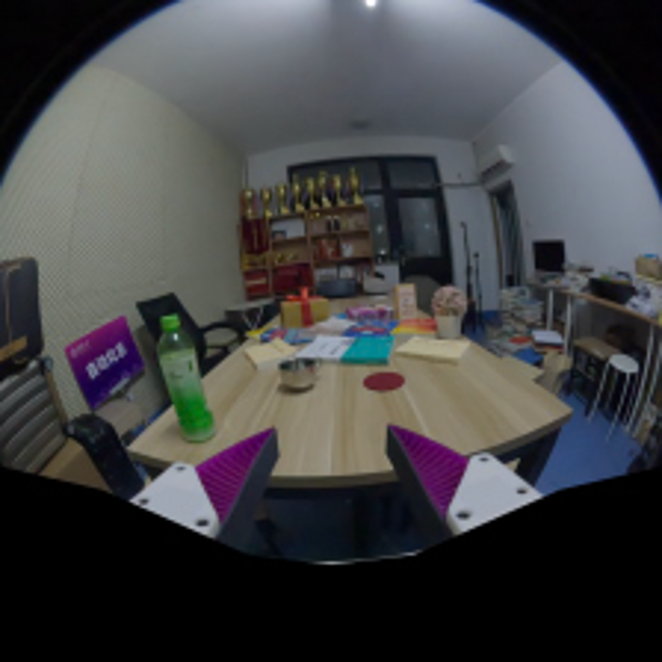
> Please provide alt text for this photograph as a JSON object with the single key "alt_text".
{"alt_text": "Fisheye view of a cluttered office with a wooden table in front of a gripper and a row of trophies on top of a shelving unit at the back."}
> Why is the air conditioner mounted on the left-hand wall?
It is on the right-hand wall.
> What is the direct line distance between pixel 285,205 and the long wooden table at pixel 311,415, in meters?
Around 3.57 m, point to point.
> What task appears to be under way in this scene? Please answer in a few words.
Possibly preparing to handle tabletop objects.
